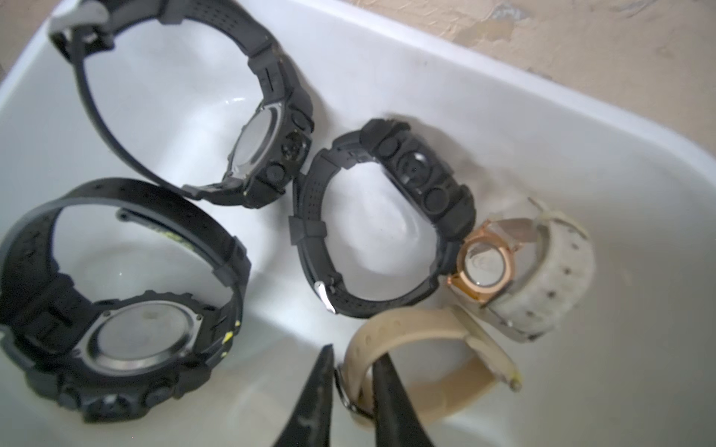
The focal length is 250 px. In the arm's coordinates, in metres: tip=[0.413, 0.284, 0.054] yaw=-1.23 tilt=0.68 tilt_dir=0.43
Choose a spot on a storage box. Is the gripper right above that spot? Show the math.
Storage box: pixel (504, 116)
Where the gripper would land: (355, 365)
Error right in the picture ≈ 0.052 m
Error up in the picture ≈ 0.081 m
Picture right, in the arm's axes = (cos(yaw), sin(yaw)) = (cos(-1.23), sin(-1.23)) = (0.334, -0.942)
Picture up, in the arm's axes = (-sin(yaw), cos(yaw)) = (0.942, 0.334)
Move = error right × picture right + error up × picture up = 0.052 × (0.334, -0.942) + 0.081 × (0.942, 0.334) = (0.094, -0.022) m
Target = tip + move = (0.413, 0.284) + (0.094, -0.022) = (0.507, 0.262) m
Distance to move = √(0.094² + (-0.022)²) = 0.097 m
Lined up (within 0.02 m)? 0.097 ≥ 0.02, so no
